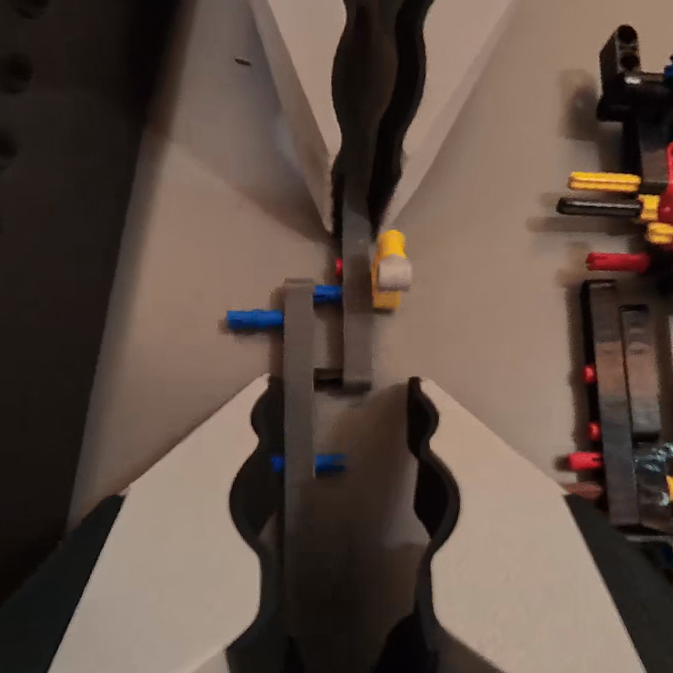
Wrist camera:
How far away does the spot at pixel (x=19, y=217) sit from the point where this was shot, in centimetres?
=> About 14.8 cm.
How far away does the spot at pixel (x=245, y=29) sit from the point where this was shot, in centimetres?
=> About 19.2 cm.
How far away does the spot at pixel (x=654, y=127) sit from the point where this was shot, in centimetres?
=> About 17.3 cm.
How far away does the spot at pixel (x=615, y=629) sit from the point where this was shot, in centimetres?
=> About 6.4 cm.
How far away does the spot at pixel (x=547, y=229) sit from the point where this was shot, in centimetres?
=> About 17.2 cm.
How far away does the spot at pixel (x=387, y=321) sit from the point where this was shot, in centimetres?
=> About 16.2 cm.
